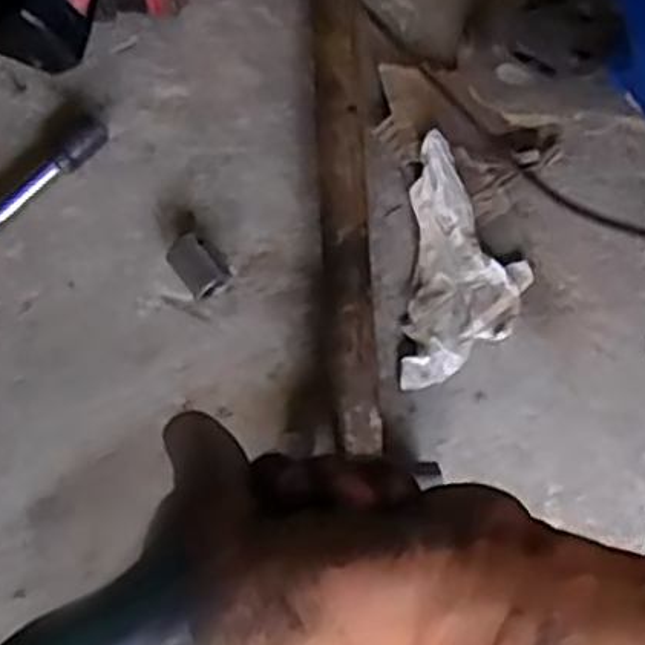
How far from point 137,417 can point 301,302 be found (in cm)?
13.5

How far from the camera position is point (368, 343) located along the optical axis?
0.587 m

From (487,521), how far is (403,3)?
538mm

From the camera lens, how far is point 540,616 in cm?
21.3

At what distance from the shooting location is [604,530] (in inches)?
24.30

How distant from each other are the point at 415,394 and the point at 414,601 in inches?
16.20

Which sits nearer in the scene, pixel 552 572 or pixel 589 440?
pixel 552 572

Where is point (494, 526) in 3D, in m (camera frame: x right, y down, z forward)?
(0.045, 0.053, 0.240)

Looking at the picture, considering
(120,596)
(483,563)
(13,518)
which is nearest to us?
(483,563)

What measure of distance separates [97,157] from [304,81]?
0.156 metres

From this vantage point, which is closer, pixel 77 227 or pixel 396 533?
pixel 396 533

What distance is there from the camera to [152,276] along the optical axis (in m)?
0.643

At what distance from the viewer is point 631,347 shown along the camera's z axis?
0.626 meters

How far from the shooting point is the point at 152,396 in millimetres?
632

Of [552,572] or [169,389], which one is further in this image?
[169,389]

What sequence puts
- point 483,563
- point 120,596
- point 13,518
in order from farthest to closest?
point 13,518, point 120,596, point 483,563

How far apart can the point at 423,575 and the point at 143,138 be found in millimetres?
500

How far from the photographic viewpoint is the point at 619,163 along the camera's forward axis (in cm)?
66.0

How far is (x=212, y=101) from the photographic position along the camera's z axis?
2.160 ft

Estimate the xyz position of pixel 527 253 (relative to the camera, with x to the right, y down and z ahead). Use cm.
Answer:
(14.3, -4.8, 64.1)

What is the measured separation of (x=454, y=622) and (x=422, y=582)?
0.46 inches

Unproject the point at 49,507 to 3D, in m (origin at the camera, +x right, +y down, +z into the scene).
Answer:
(-0.178, 0.121, 0.613)

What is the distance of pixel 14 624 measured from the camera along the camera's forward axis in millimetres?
603
